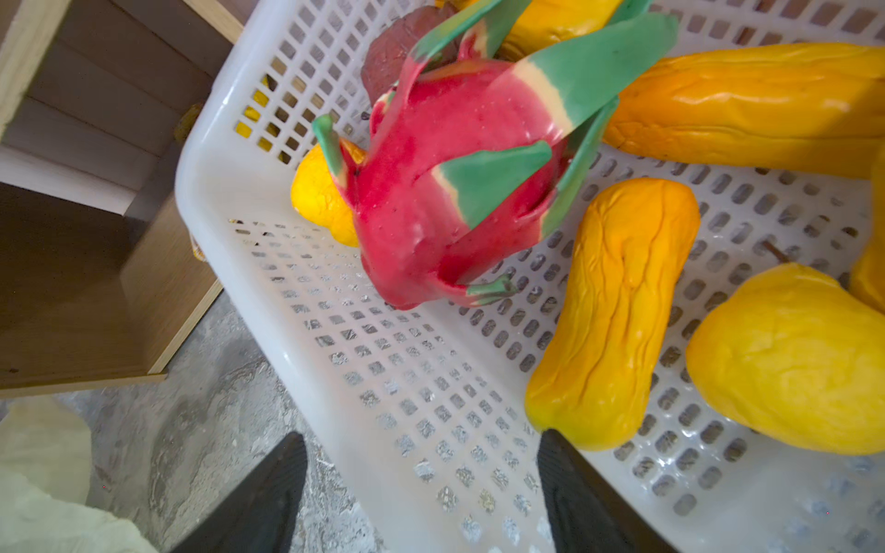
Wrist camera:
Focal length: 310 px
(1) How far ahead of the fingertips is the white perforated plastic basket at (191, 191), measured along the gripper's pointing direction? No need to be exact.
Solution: About 13 cm
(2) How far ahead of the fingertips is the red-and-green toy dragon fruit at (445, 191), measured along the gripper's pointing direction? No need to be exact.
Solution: About 3 cm
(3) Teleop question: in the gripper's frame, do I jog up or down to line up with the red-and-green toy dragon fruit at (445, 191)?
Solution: Up
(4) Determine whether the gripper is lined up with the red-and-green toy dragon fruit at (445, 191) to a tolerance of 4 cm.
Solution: No
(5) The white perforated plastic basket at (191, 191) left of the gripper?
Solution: Yes
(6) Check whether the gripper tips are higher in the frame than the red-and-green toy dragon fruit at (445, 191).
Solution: No
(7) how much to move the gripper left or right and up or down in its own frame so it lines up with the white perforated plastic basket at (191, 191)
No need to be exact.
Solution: Left: 13 cm and up: 4 cm
